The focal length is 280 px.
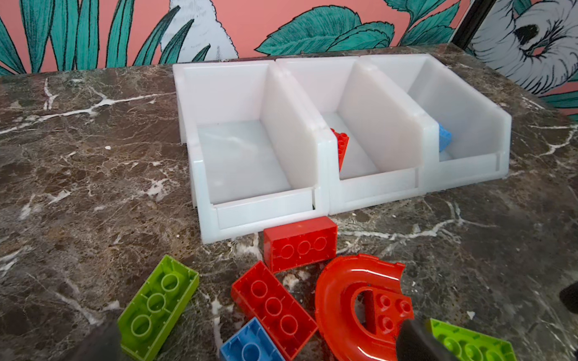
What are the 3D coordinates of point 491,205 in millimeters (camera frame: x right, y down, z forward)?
(240, 28, 373)

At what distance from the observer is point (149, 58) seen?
0.453 m

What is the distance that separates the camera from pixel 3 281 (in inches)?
7.77

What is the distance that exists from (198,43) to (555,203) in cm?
55.7

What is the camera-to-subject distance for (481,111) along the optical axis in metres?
0.372

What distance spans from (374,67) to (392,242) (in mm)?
204

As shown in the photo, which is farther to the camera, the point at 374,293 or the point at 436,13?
the point at 436,13

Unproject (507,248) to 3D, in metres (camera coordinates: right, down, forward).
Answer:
(0.230, 0.067, 0.334)

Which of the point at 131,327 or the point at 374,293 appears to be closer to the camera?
the point at 131,327

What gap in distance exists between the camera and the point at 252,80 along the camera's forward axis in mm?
335

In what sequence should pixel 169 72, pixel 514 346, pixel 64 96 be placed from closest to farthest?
pixel 514 346, pixel 64 96, pixel 169 72

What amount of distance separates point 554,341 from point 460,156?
0.204 meters

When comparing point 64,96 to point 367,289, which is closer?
point 367,289

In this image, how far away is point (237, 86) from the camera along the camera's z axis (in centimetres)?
33.3

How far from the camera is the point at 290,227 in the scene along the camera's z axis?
0.830ft

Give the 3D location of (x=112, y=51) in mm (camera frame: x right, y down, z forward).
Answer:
(-284, -193, 417)

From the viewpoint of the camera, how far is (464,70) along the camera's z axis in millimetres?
623

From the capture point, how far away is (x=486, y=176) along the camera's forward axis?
0.357m

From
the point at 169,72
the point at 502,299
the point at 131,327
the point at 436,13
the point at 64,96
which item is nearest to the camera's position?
the point at 131,327

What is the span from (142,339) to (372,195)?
22.8 cm

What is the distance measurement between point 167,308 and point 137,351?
3.1cm

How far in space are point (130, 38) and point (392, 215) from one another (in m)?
0.451

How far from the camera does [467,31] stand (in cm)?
74.4
